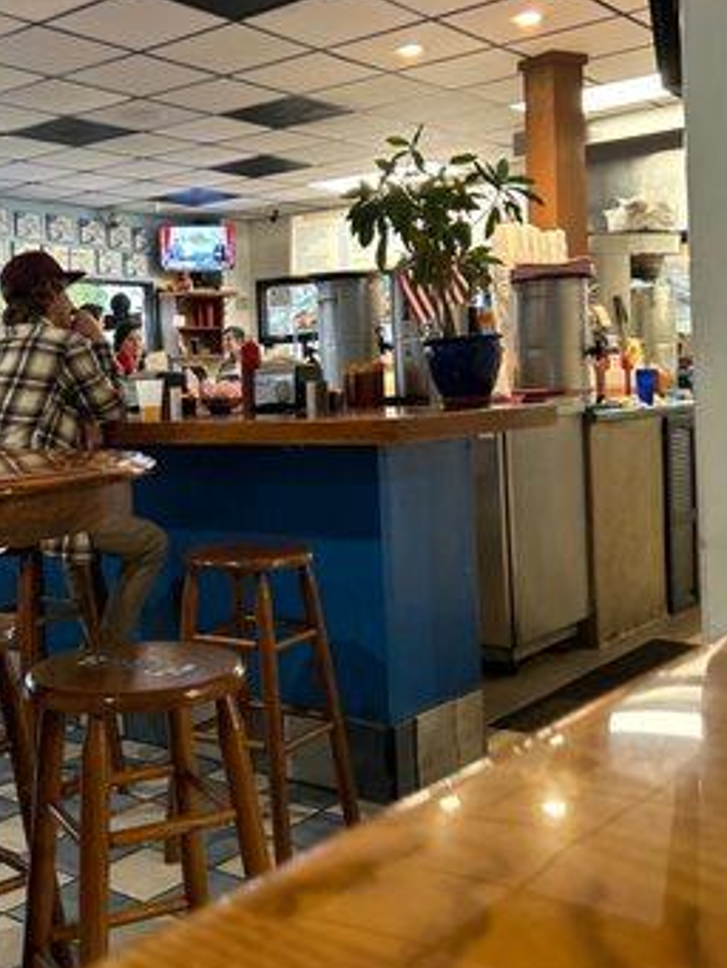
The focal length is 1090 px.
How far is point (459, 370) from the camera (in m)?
3.400
